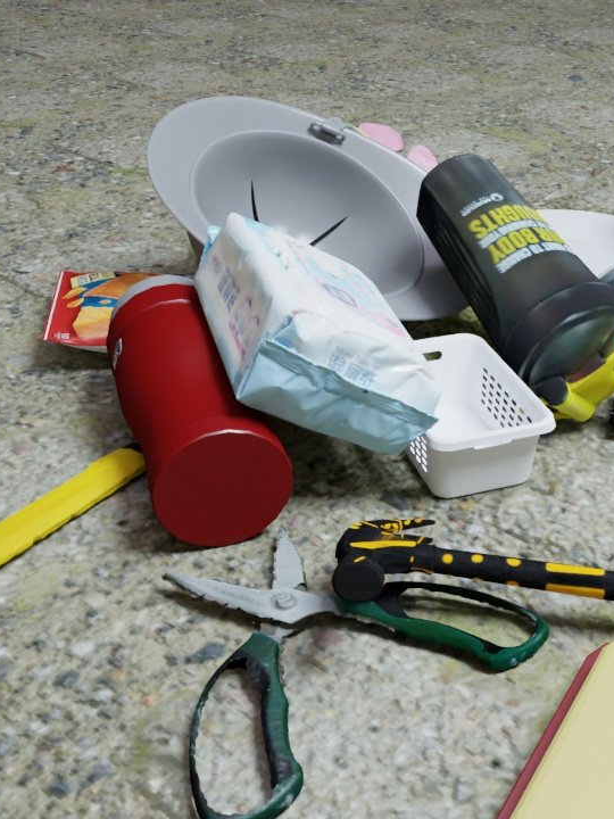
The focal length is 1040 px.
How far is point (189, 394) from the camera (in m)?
0.60
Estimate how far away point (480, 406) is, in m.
0.64
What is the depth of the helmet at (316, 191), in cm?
81.7
